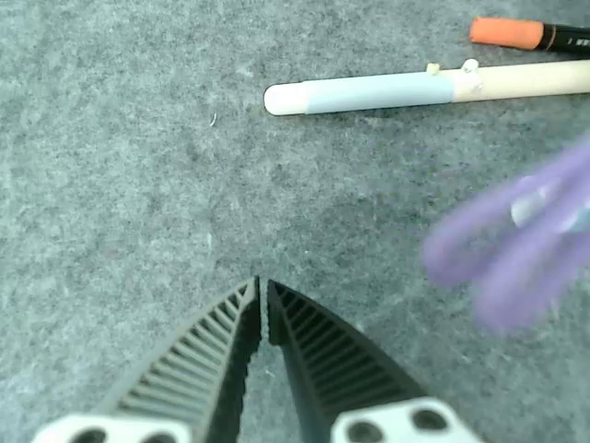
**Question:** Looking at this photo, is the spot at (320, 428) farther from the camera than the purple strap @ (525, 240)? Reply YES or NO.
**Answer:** NO

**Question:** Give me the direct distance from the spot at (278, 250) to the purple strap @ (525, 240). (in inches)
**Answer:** Roughly 3.6 in in a straight line.

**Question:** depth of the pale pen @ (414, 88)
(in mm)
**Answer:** 158 mm from the camera.

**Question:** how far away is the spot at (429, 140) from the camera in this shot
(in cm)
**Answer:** It's roughly 16.2 cm from the lens.

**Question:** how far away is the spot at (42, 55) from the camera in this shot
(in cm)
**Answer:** Roughly 16.7 cm.

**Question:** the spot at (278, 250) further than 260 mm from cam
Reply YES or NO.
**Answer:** NO

